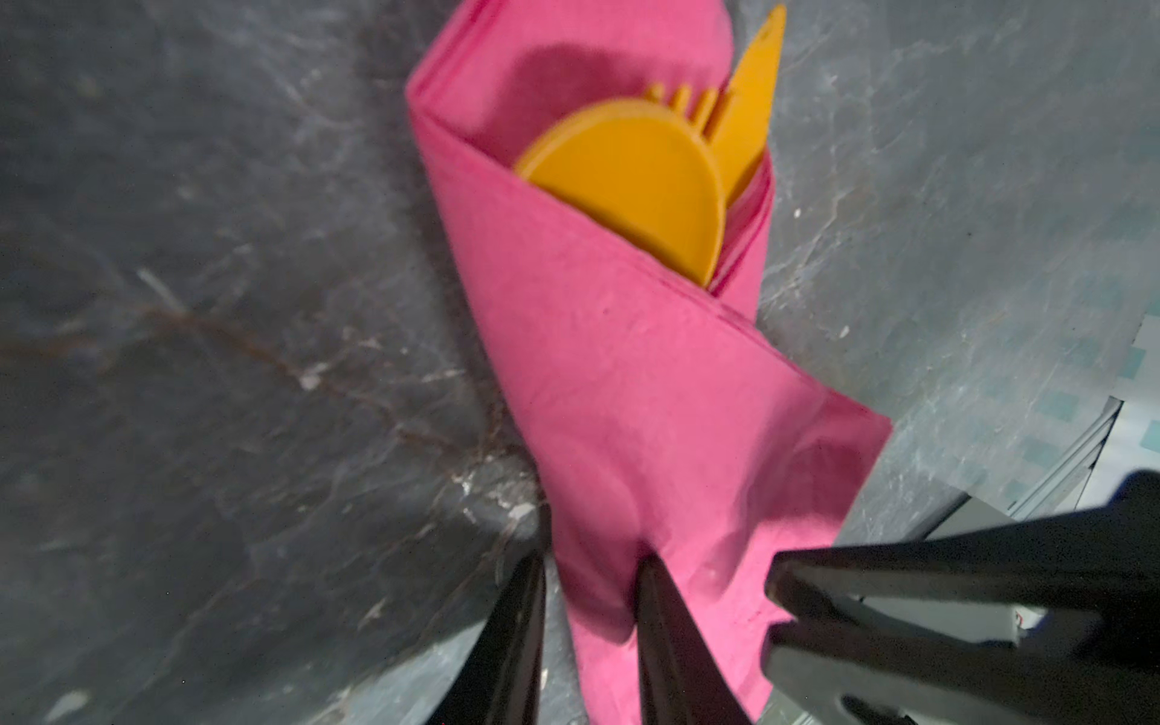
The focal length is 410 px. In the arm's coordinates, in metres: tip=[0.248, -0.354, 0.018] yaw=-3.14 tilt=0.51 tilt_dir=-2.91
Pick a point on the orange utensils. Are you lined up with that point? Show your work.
Orange utensils: pixel (628, 183)
Spot straight below the gripper: (584, 584)
Gap right in the picture ≈ 0.001 m
Gap up in the picture ≈ 0.081 m
Picture right, in the arm's axes = (cos(yaw), sin(yaw)) = (cos(-3.14), sin(-3.14)) = (-1.000, -0.002)
Picture up, in the arm's axes = (-sin(yaw), cos(yaw)) = (0.002, -1.000)
Move = gap right × picture right + gap up × picture up = 0.001 × (-1.000, -0.002) + 0.081 × (0.002, -1.000) = (-0.001, -0.081) m
Goal = tip + move = (0.248, -0.354) + (-0.001, -0.081) = (0.247, -0.435) m
Length of the move = √((-0.001)² + (-0.081)²) = 0.081 m
Lined up (within 0.02 m)? 0.081 ≥ 0.02, so no
